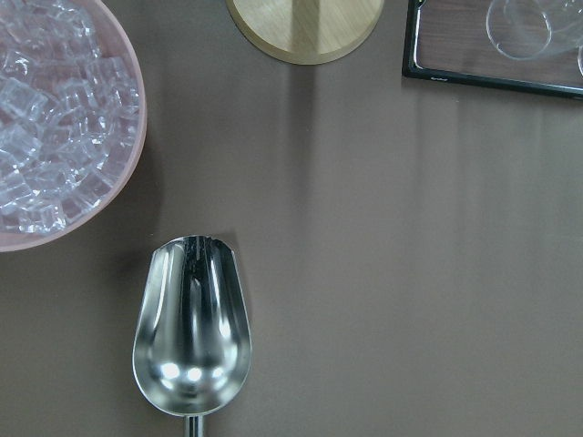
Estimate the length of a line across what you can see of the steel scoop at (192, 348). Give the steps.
Actual size: about 14.7 cm
Edge pixels: (180, 415), (212, 238)
Size in pixels = sqrt((212 - 180)^2 + (415 - 238)^2) = 180 px
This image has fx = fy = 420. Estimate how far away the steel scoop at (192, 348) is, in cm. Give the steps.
Depth = focal length * actual size / size in pixels = 420 * 14.7 / 180 = 34.3 cm
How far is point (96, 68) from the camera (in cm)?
32.6
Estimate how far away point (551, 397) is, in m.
0.418
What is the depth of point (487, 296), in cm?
41.0
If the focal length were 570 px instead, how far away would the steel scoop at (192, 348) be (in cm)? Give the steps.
Depth = focal length * actual size / size in pixels = 570 * 14.7 / 180 = 46.5 cm
